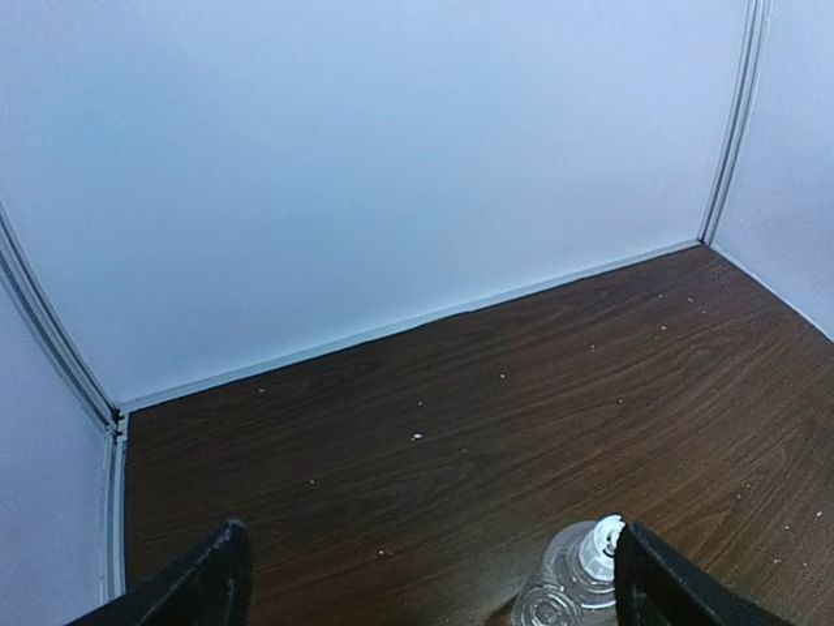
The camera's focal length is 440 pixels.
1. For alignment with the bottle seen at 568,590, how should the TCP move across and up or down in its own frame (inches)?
right: 3.2 in; down: 5.7 in
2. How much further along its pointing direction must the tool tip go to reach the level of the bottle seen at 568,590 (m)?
around 0.073 m
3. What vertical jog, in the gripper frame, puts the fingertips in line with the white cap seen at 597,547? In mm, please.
down: 105 mm
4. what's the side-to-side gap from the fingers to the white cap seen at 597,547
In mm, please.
right: 89 mm
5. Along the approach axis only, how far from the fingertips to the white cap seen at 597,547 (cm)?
around 7.5 cm
